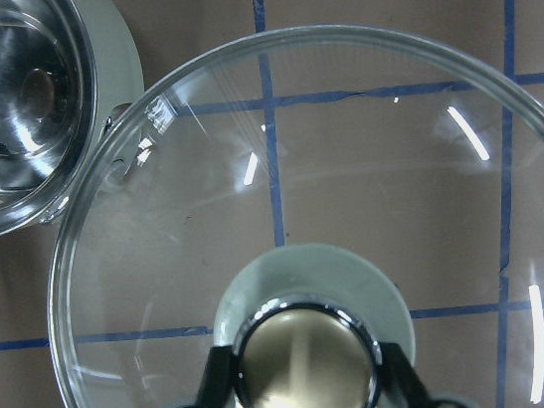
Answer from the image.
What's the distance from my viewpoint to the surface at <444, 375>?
20.0 in.
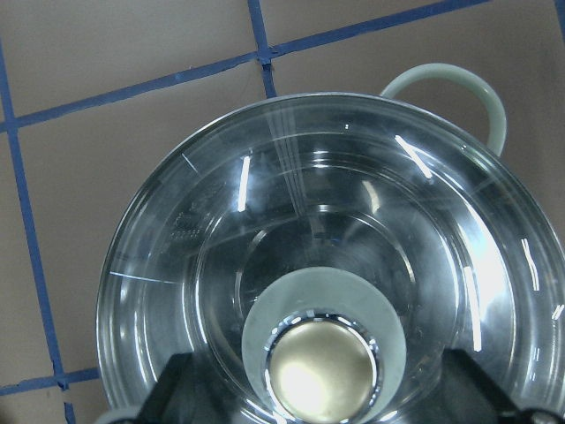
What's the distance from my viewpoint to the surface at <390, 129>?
8.5 in.
